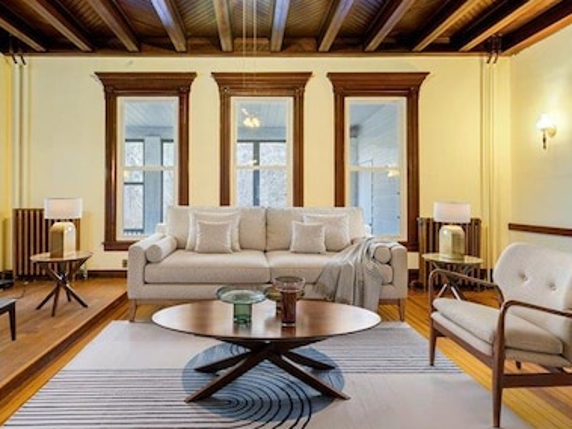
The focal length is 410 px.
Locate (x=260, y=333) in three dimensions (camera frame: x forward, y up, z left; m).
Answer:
(2.33, -0.65, 0.15)

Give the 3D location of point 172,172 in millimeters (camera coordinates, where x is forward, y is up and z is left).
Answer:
(5371, 562, 1520)

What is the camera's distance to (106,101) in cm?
511

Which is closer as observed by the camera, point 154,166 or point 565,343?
point 565,343

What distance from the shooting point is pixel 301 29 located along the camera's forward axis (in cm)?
495

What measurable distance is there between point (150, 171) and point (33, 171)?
1.46m

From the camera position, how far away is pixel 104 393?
7.99 feet

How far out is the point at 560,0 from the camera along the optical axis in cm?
415

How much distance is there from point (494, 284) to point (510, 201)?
3036mm

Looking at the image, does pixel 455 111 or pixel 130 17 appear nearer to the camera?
pixel 130 17

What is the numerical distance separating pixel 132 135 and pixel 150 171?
0.85 m

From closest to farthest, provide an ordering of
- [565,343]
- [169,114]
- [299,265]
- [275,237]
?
1. [565,343]
2. [299,265]
3. [275,237]
4. [169,114]

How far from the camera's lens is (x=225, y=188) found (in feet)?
17.4

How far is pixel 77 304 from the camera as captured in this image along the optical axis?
4.06 m

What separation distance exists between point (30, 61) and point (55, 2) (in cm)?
143

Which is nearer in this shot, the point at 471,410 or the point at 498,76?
the point at 471,410

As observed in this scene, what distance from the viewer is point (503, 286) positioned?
288 cm

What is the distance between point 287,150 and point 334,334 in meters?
3.45

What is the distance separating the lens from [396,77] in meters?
5.31

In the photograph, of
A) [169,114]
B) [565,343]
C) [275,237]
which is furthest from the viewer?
[169,114]

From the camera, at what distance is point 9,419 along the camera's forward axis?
215cm

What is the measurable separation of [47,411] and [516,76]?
5803mm

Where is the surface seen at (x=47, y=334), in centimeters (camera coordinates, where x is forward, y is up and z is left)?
(321, -94, 190)
